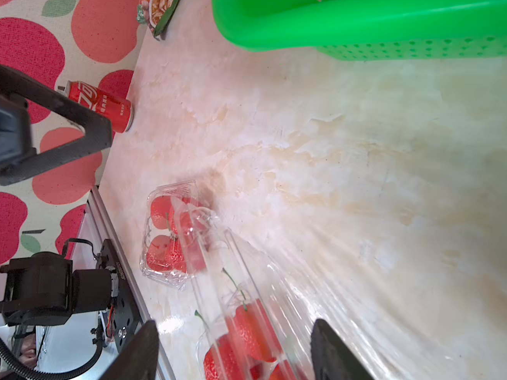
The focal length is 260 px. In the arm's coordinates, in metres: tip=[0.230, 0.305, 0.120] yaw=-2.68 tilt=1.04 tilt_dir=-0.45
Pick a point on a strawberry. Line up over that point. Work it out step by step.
Strawberry: at (156, 258)
Spot straight below the gripper: (351, 312)
Offset right in the picture ≈ -0.202 m
Offset up in the picture ≈ 0.037 m
Picture right, in the arm's axes = (cos(yaw), sin(yaw)) = (cos(-2.68), sin(-2.68)) = (-0.895, -0.445)
Picture up, in the arm's axes = (-sin(yaw), cos(yaw)) = (0.445, -0.895)
Move = offset right × picture right + offset up × picture up = -0.202 × (-0.895, -0.445) + 0.037 × (0.445, -0.895) = (0.197, 0.057) m
Target = tip + move = (0.230, 0.305) + (0.197, 0.057) = (0.427, 0.362) m
Distance to move = √(0.197² + 0.057²) = 0.205 m
Lined up to begin with (within 0.02 m)? 0.205 ≥ 0.02, so no
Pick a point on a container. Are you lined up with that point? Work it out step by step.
Container: at (365, 12)
Spot straight below the gripper: (351, 312)
Offset right in the picture ≈ 0.056 m
Offset up in the picture ≈ 0.111 m
Picture right, in the arm's axes = (cos(yaw), sin(yaw)) = (cos(-2.68), sin(-2.68)) = (-0.895, -0.445)
Picture up, in the arm's axes = (-sin(yaw), cos(yaw)) = (0.445, -0.895)
Move = offset right × picture right + offset up × picture up = 0.056 × (-0.895, -0.445) + 0.111 × (0.445, -0.895) = (-0.001, -0.124) m
Target = tip + move = (0.230, 0.305) + (-0.001, -0.124) = (0.229, 0.181) m
Distance to move = √((-0.001)² + (-0.124)²) = 0.124 m
Lined up (within 0.02 m)? 0.124 ≥ 0.02, so no
